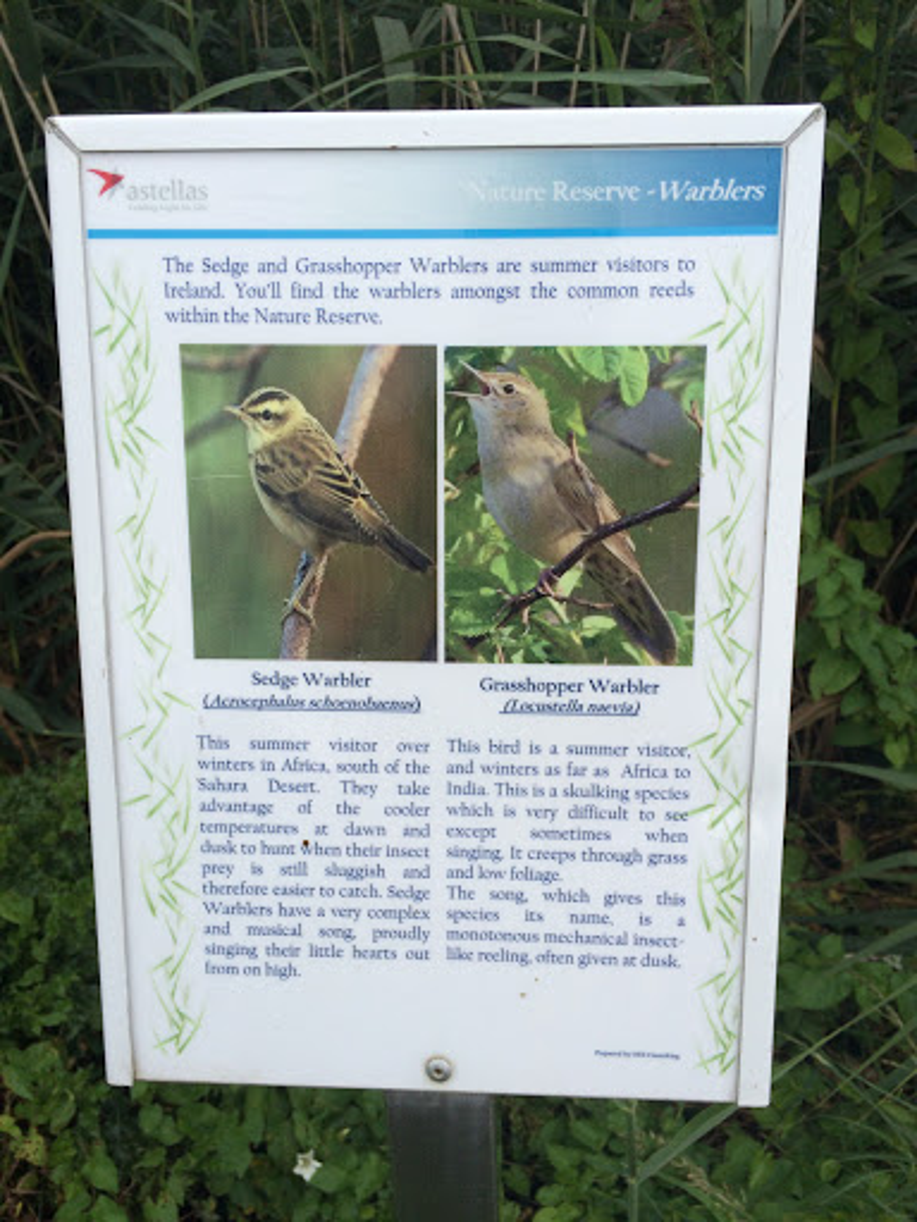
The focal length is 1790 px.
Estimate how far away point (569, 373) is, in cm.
55.3
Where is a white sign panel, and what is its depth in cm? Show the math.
Pixel: (435, 502)
Endpoints: (428, 115), (442, 1089)
Size in the image = sqrt((442 - 428)^2 + (1089 - 115)^2) = 974 px
Actual size ≈ 31.0 cm
Distance from the camera = focal length * actual size / size in the image = 1790 * 31.0 / 974 = 57.0 cm
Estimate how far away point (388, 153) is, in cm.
54.1
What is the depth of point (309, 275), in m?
0.550
